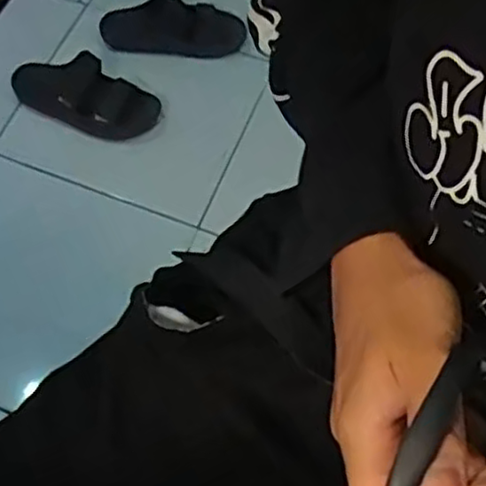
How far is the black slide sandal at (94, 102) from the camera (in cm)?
126.8
